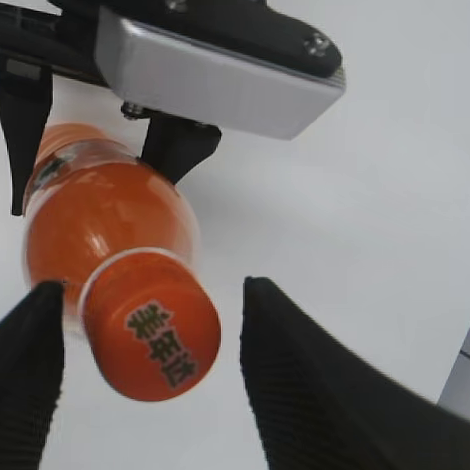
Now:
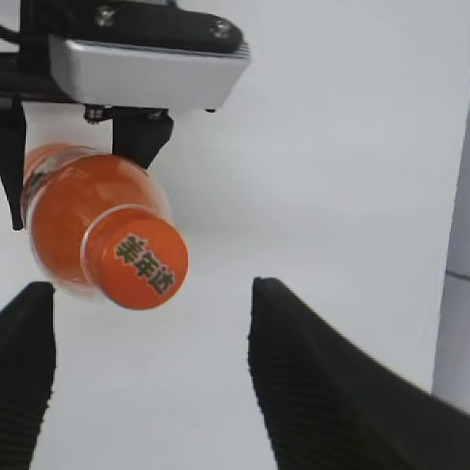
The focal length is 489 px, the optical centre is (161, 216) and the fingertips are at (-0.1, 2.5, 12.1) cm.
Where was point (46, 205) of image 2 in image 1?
[54, 209]
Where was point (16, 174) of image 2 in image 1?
[28, 159]
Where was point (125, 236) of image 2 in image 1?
[144, 301]
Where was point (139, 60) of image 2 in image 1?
[207, 62]
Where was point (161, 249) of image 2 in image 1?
[187, 325]
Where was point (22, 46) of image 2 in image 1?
[66, 11]
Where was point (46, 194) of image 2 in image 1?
[57, 195]
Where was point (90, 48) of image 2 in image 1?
[150, 35]
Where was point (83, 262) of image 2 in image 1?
[81, 309]
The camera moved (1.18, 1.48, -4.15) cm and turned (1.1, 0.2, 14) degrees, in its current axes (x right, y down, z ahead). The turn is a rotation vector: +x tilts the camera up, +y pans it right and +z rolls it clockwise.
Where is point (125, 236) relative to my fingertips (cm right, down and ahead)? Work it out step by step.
Match in image 1: (144, 301)
Lens distortion: small
With the camera's turn undone = (144, 301) rotated by (-1.1, -0.2, -14) degrees = (165, 312)
Shift in y = 312 - 236 = 76 px
Pixels from centre = 312 - 216 = 96 px
Depth = (focal length × move down - pixels from centre × move ahead) / shift = (489 × 1.48 - 96 × (-4.15)) / 76 = (723.72 - (-398.4)) / 76 = 1122.12 / 76 = 14.8 cm
Right of the camera = (x - centre x) × depth / focal length = (125 - 161) × 14.8 / 489 = -1.1 cm
Down from the camera = (y - centre y) × depth / focal length = (236 - 216) × 14.8 / 489 = 0.6 cm
Offset = (right, down, depth) - fingertips = (-1.1, 0.6, 14.8) - (-0.1, 2.5, 12.1) = (-1.0, -1.9, 2.7) cm
Between the fingers? no
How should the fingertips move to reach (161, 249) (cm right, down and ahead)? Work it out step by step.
Match in image 1: (187, 325)
Lens distortion: small
With the camera's turn undone = (187, 325) rotated by (-1.1, -0.2, -14) degrees = (212, 325)
Shift in y = 325 - 249 = 76 px
Pixels from centre = 325 - 216 = 109 px
Depth = (focal length × move down - pixels from centre × move ahead) / shift = (489 × 1.48 - 109 × (-4.15)) / 76 = (723.72 - (-452.35)) / 76 = 1176.07 / 76 = 15.5 cm
Right of the camera = (x - centre x) × depth / focal length = (161 - 161) × 15.5 / 489 = 0.0 cm
Down from the camera = (y - centre y) × depth / focal length = (249 - 216) × 15.5 / 489 = 1.0 cm
Offset = (right, down, depth) - fingertips = (0.0, 1.0, 15.5) - (-0.1, 2.5, 12.1) = (0.1, -1.5, 3.4) cm
Between the fingers? no
